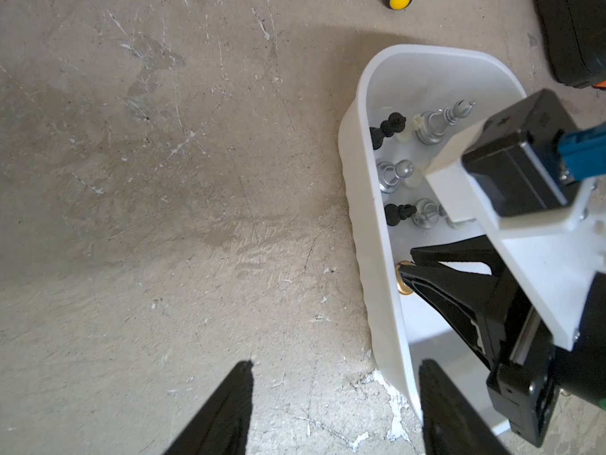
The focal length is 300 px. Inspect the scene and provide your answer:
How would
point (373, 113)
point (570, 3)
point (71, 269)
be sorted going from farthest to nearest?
point (570, 3)
point (373, 113)
point (71, 269)

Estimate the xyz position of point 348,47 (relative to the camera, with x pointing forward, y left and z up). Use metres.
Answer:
(0.255, -0.041, 0.150)

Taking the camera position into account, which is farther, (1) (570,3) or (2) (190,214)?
(1) (570,3)

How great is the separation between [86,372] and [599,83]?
564mm

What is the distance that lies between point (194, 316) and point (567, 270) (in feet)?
0.674

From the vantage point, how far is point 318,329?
0.738ft

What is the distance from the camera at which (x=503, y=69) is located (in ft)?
0.708

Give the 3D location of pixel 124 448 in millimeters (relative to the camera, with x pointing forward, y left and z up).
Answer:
(190, 98, -116)

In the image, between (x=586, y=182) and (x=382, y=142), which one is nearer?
(x=586, y=182)

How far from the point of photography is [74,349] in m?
0.188

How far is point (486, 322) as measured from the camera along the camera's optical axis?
0.141 meters

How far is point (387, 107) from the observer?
0.823ft

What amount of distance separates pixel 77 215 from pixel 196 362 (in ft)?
0.355

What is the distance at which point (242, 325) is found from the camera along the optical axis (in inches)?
8.34

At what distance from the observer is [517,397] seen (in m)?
0.123

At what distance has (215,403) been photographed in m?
0.081

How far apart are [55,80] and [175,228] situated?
0.353ft

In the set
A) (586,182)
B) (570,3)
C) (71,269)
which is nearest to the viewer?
(586,182)

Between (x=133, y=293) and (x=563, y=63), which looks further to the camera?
(x=563, y=63)

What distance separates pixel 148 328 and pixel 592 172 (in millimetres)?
231

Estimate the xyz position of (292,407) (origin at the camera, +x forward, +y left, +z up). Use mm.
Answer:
(216, 5, -115)

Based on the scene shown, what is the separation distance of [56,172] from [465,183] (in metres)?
0.222

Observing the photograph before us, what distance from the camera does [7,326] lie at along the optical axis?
0.597ft
